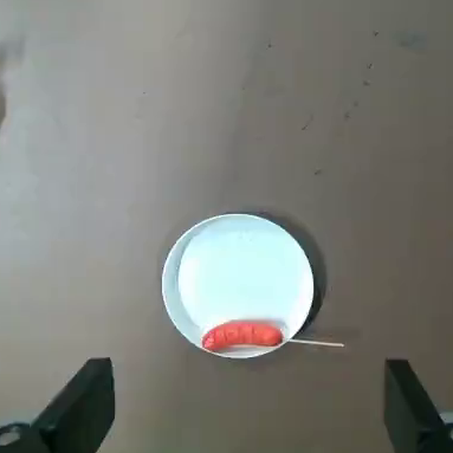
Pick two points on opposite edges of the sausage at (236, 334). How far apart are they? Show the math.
Real size ≈ 9.4 cm
Edges: (204, 337), (281, 331)
Size in pixels = √((281 - 204)² + (337 - 331)²) = 77 px
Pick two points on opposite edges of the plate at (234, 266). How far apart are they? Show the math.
Real size ≈ 18.3 cm
Edges: (162, 286), (312, 286)
Size in pixels = 312 - 162 = 150 px
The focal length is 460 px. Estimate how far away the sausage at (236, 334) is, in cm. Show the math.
Distance from the camera = focal length × real size / size in pixels = 460 × 9.4 / 77 = 56.2 cm
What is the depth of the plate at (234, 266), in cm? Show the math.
Distance from the camera = focal length × real size / size in pixels = 460 × 18.3 / 150 = 56.1 cm
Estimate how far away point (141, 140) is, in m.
0.545
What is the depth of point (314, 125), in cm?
53.9
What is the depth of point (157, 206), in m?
0.558
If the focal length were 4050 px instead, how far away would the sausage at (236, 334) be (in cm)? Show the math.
Distance from the camera = focal length × real size / size in pixels = 4050 × 9.4 / 77 = 494.4 cm
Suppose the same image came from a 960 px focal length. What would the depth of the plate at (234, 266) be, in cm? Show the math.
Distance from the camera = focal length × real size / size in pixels = 960 × 18.3 / 150 = 117.1 cm
